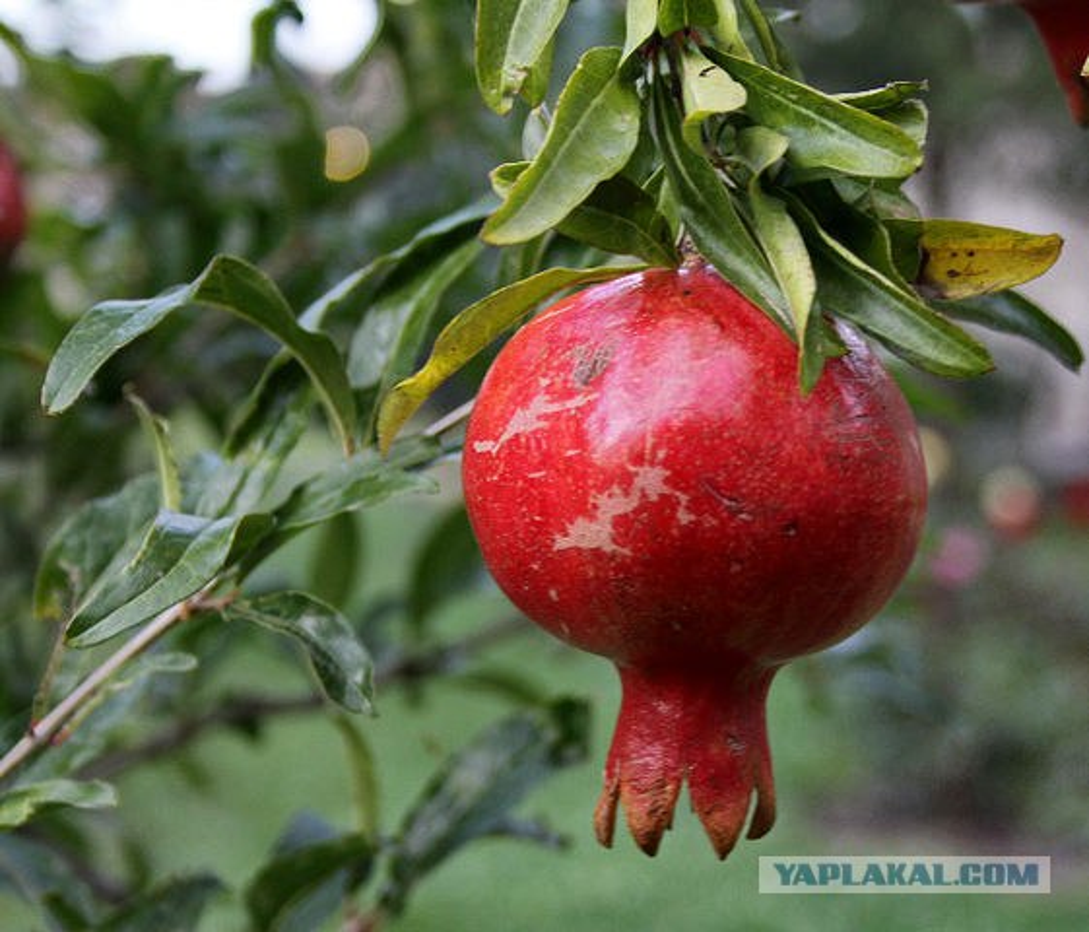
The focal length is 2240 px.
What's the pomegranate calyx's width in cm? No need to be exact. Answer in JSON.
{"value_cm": 3}
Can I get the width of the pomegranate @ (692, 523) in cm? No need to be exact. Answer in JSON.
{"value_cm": 8}
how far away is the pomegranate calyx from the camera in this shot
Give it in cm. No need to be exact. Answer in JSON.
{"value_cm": 40}
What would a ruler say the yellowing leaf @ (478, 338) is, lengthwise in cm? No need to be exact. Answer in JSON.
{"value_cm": 6}
